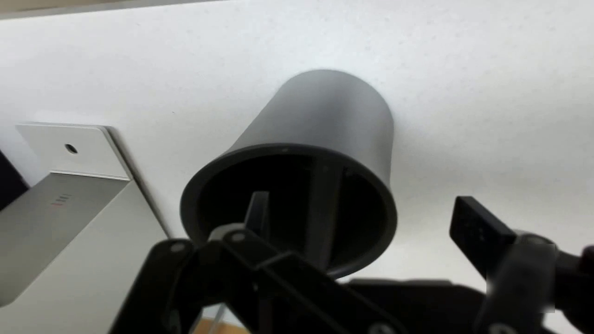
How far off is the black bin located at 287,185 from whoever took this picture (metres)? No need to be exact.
0.41 metres

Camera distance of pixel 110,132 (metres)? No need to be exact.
0.52 metres

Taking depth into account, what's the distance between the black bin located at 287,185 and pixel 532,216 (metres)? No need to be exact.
0.30 metres

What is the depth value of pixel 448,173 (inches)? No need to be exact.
16 inches

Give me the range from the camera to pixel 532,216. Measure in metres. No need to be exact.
0.41 metres

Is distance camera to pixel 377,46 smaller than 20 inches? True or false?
true

